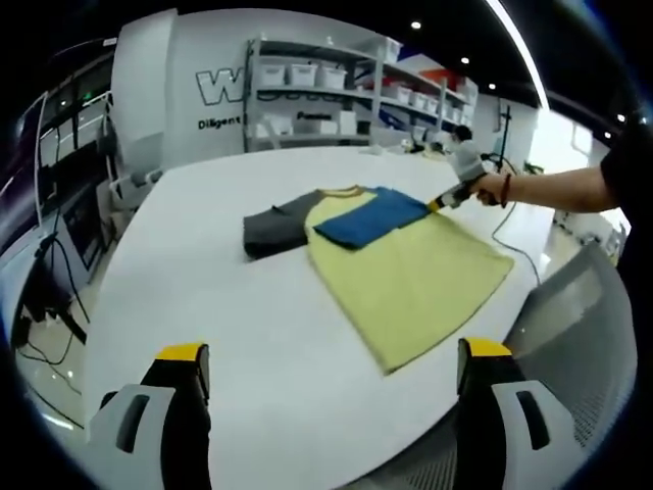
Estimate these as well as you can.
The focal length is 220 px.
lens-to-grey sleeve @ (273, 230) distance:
35.2 centimetres
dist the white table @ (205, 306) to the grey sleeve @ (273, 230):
17.2 centimetres
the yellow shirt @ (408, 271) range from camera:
30.2 centimetres
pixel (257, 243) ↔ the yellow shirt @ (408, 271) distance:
22.5 centimetres
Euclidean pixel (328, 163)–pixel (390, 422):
83.5 centimetres
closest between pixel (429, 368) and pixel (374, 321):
pixel (429, 368)
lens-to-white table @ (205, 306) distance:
22.2 centimetres
